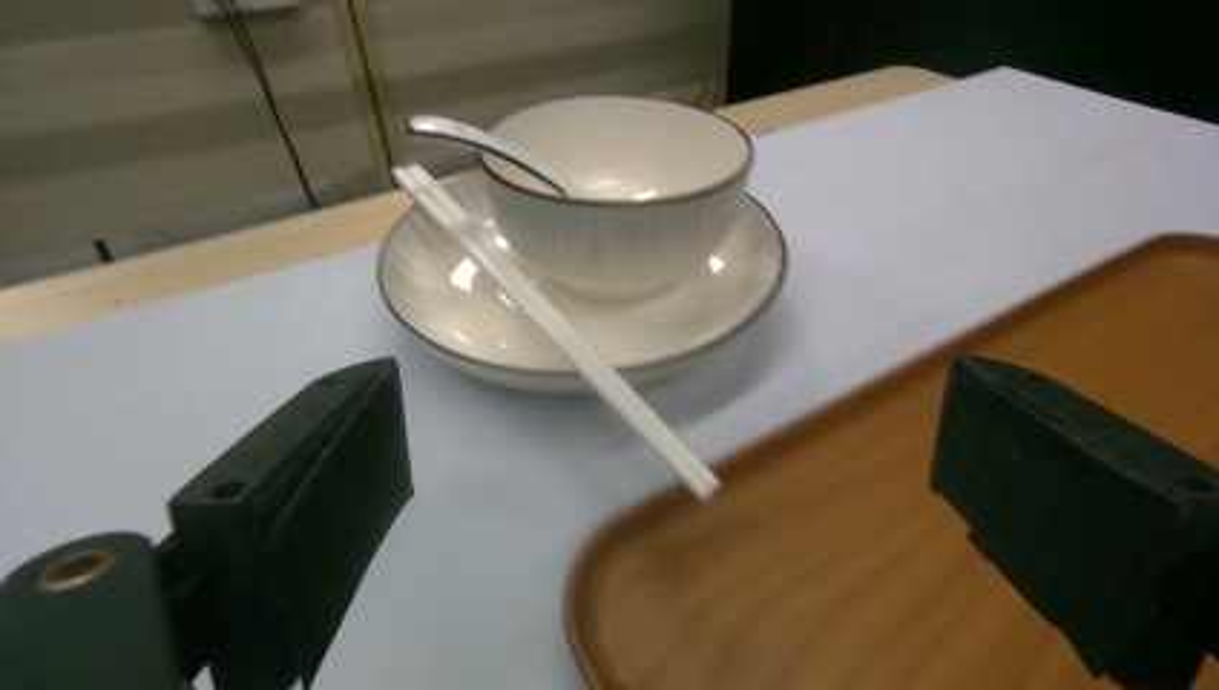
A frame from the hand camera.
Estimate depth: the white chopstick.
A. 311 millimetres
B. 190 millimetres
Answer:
B
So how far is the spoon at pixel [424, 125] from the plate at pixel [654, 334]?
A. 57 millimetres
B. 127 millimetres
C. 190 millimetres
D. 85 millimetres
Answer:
B
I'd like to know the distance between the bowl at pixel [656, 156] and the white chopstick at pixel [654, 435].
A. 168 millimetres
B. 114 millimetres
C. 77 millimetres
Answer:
A
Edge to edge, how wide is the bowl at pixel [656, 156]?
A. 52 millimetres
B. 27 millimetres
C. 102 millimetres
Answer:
C
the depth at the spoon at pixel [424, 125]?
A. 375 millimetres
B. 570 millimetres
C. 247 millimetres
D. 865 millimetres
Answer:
C
